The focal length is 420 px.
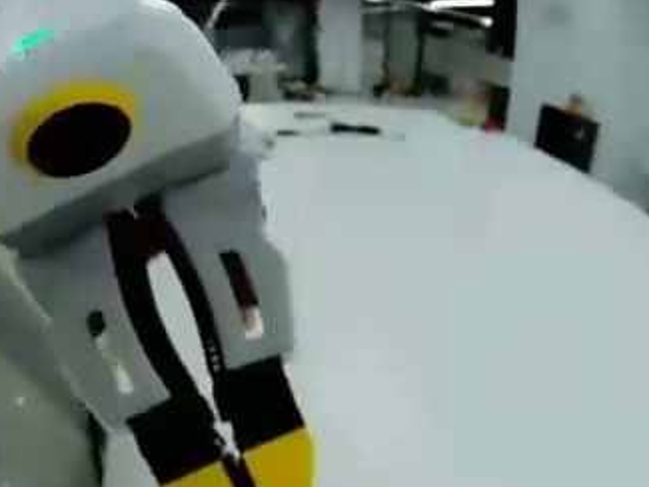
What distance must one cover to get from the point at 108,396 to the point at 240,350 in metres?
0.044

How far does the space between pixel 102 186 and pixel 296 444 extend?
0.299ft

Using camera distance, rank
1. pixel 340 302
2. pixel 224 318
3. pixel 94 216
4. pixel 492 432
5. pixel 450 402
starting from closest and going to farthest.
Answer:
pixel 94 216, pixel 224 318, pixel 492 432, pixel 450 402, pixel 340 302

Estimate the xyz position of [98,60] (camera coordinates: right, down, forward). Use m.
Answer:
(-0.045, -0.042, 0.075)

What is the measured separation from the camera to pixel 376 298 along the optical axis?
544 mm

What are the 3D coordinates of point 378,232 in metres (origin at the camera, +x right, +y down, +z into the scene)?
(0.103, -0.023, 0.809)

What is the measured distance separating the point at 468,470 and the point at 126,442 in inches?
10.54

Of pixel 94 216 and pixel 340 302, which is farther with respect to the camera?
pixel 340 302

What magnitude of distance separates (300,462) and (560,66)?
297.0 centimetres

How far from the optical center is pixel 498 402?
37.7cm

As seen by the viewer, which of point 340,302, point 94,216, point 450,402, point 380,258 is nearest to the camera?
point 94,216

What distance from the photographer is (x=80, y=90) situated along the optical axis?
0.250 ft

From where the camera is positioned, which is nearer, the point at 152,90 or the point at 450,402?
the point at 152,90

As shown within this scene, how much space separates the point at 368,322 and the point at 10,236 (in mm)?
427

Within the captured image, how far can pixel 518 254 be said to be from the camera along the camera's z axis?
2.818ft

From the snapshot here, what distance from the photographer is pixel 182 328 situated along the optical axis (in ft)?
1.358

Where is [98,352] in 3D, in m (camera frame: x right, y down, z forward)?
(-0.069, 0.031, 0.114)

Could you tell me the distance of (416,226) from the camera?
904 mm

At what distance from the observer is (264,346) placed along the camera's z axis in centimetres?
12.4

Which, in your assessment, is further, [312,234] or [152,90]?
[312,234]

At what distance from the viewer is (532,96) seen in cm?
255.9

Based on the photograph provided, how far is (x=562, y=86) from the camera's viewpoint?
7.564 ft

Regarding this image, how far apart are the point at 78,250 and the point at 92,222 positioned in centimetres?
1.2
